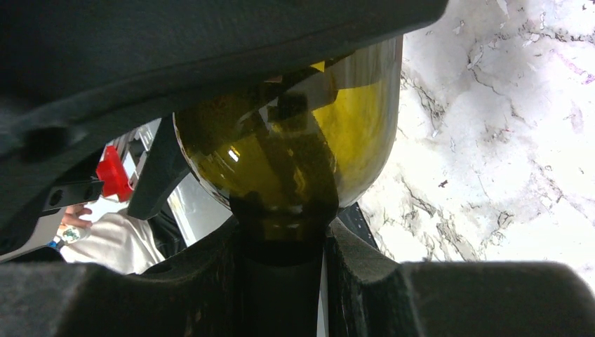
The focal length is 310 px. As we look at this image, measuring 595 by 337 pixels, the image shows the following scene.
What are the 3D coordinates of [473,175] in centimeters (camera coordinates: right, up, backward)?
(12.8, -0.4, -22.1)

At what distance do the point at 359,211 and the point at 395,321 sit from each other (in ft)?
0.926

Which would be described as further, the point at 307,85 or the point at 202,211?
the point at 202,211

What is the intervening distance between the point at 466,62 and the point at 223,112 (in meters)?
0.191

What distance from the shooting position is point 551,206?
7.58 inches

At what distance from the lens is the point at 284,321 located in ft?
0.342

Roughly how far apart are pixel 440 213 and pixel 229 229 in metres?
0.202

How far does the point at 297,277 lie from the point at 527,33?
19.2 cm

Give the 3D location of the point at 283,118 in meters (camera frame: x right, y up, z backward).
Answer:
(-0.004, 0.013, -0.075)

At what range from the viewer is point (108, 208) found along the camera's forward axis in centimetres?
103.7

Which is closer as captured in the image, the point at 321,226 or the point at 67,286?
the point at 67,286

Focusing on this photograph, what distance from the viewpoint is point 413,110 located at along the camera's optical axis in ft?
0.782

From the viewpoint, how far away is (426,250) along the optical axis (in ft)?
0.884

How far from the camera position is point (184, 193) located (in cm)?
66.5

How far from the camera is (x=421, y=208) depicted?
10.25 inches

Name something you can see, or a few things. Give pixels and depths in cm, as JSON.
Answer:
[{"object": "shoulder", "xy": [302, 140], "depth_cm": 7.8}]

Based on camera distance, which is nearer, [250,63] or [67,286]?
[67,286]

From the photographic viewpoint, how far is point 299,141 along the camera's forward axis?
78mm
